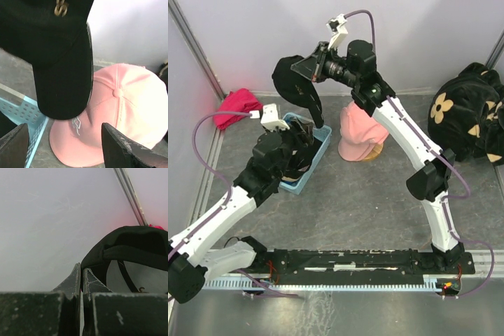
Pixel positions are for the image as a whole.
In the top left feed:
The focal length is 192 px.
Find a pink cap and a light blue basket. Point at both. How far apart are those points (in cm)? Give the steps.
Pink cap: pixel (128, 108), depth ~ 30.3 cm
Light blue basket: pixel (17, 107), depth ~ 41.9 cm
Difference across the image ~ 20.4 cm
Depth difference = 41.9 - 30.3 = 11.6 cm
Straight-line distance = sqrt(difference across the image**2 + depth difference**2) = sqrt(20.4**2 + 11.6**2) = 23.5 cm
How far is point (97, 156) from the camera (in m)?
0.408
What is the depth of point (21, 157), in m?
0.124
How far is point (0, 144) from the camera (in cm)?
9.9
